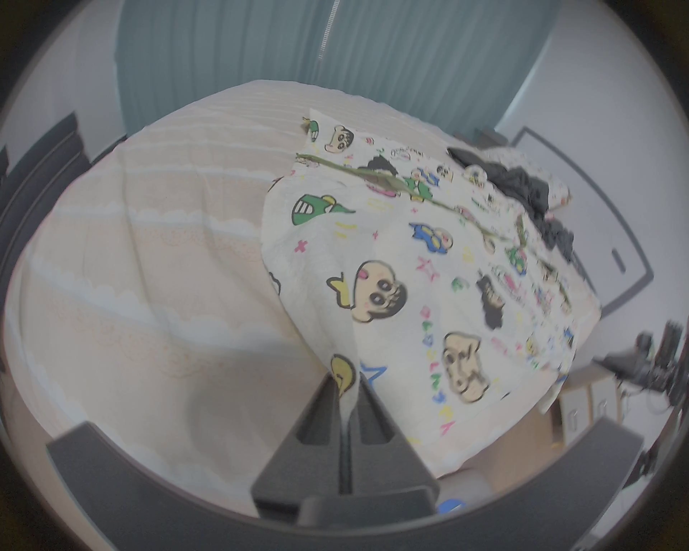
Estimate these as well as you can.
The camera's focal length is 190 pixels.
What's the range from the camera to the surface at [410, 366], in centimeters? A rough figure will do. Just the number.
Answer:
10
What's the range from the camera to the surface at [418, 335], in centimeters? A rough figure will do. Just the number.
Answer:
11
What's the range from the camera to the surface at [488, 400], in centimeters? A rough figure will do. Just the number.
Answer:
10
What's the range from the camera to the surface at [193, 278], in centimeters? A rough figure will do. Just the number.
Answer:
9
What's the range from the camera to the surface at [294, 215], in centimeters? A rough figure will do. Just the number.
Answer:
13
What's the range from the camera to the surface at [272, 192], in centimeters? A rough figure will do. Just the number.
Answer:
14
